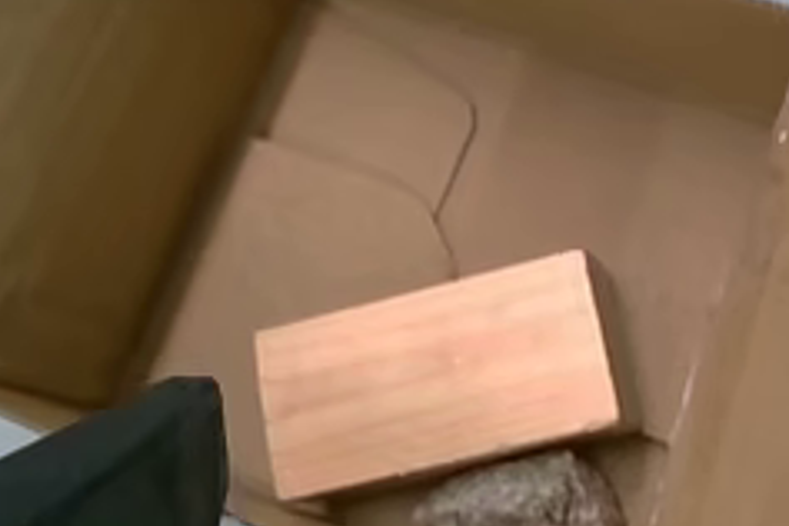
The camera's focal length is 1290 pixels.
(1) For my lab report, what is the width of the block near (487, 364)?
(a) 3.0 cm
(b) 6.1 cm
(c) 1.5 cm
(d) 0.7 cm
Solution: (b)
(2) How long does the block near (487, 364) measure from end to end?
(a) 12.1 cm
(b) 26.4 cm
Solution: (a)
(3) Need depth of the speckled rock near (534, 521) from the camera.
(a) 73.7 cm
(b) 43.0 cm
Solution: (b)
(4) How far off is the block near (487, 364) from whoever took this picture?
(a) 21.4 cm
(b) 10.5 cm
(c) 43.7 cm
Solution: (c)
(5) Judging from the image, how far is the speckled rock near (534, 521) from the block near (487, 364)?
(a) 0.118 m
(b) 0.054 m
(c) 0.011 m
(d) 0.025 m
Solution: (b)
